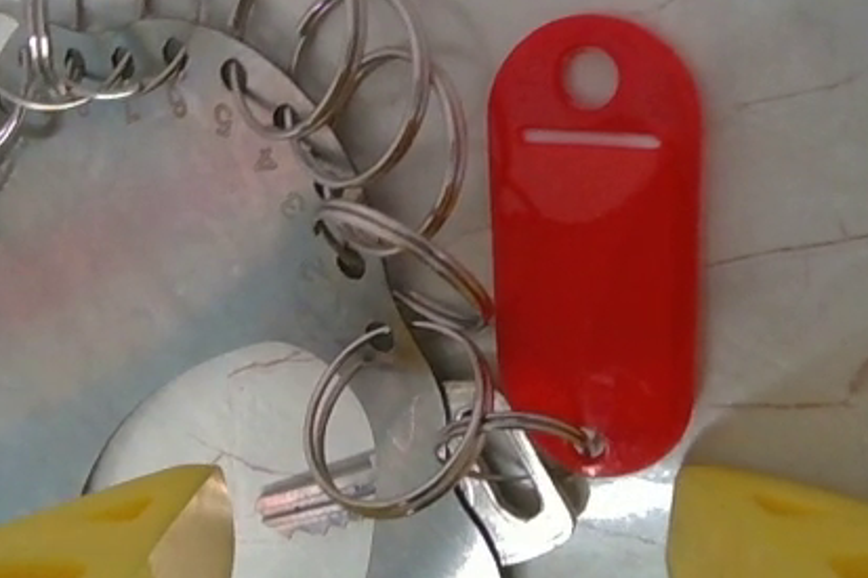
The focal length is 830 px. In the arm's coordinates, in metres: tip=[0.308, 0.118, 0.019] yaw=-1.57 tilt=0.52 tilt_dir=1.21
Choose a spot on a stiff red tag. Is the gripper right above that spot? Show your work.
Stiff red tag: at (593, 255)
Spot straight below the gripper: (477, 471)
Gap right in the image ≈ 0.014 m
Gap up in the image ≈ 0.030 m
Image right, in the arm's axes = (cos(yaw), sin(yaw)) = (cos(-1.57), sin(-1.57)) = (0.001, -1.000)
Image up, in the arm's axes = (-sin(yaw), cos(yaw)) = (1.000, 0.001)
Move = gap right · image right + gap up · image up = 0.014 · (0.001, -1.000) + 0.030 · (1.000, 0.001) = (0.030, -0.014) m
Target = tip + move = (0.308, 0.118) + (0.030, -0.014) = (0.338, 0.104) m
Length of the move = √(0.030² + (-0.014)²) = 0.033 m
Lined up (within 0.02 m)? 0.033 ≥ 0.02, so no
